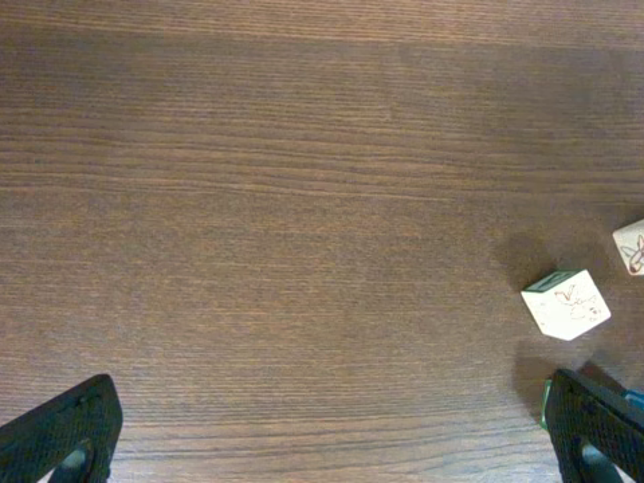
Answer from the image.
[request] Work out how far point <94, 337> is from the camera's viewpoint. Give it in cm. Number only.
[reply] 27.3
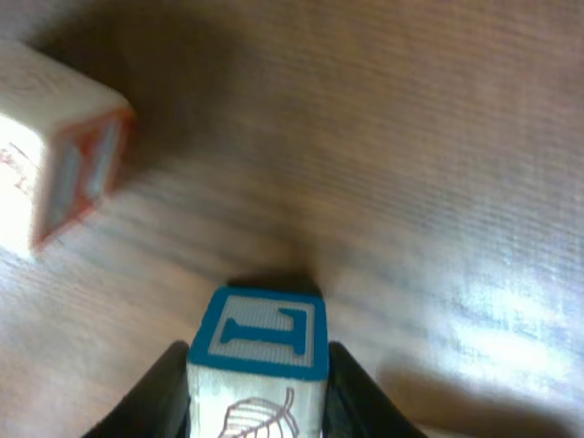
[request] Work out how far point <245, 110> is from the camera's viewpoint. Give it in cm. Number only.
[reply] 8.8
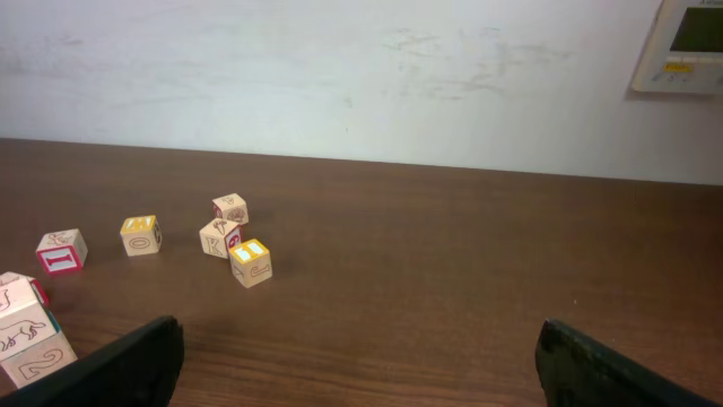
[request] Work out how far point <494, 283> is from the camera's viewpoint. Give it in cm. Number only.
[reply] 37.8
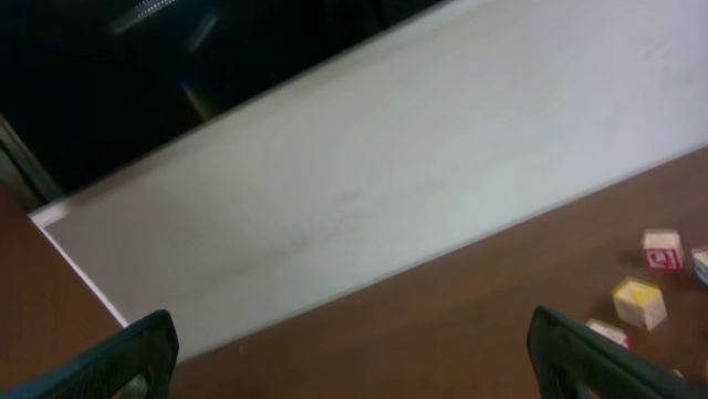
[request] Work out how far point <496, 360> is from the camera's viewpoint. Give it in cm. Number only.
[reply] 41.0
